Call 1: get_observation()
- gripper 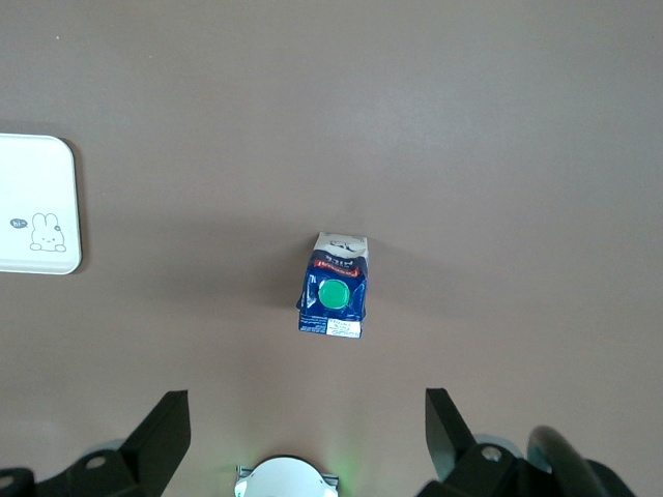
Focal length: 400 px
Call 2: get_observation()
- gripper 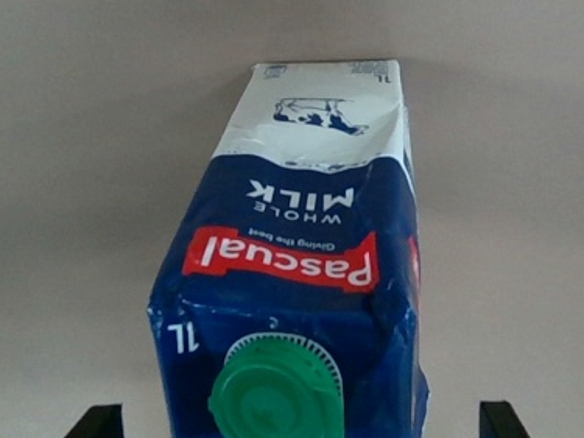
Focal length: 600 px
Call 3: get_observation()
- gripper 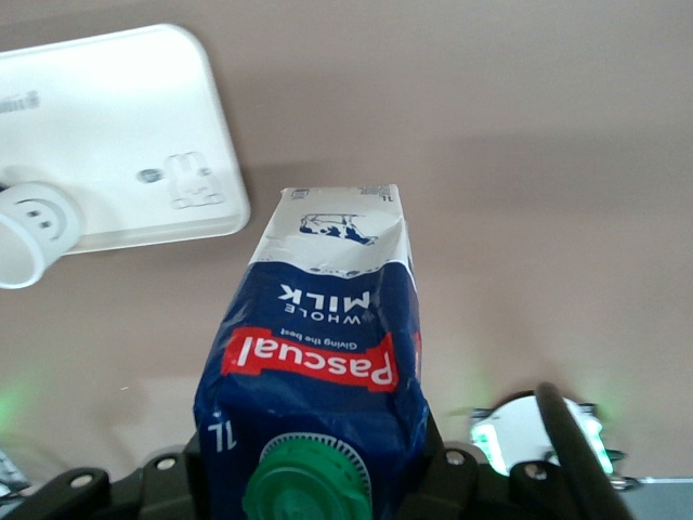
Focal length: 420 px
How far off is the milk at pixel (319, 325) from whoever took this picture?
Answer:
144 millimetres
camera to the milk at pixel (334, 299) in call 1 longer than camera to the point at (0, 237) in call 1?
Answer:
nope
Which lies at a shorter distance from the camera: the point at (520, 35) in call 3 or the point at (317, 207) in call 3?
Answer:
the point at (317, 207) in call 3
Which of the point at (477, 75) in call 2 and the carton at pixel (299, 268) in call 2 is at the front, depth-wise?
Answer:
the carton at pixel (299, 268) in call 2
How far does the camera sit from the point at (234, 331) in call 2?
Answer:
157 millimetres
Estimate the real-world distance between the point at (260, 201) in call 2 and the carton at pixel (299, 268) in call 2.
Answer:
36 millimetres
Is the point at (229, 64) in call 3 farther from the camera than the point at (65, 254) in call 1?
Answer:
nope
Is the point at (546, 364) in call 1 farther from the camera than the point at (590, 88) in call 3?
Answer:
yep
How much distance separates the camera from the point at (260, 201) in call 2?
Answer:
196 millimetres
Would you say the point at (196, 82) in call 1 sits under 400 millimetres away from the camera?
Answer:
nope
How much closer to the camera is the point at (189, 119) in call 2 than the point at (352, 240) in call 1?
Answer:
274 millimetres
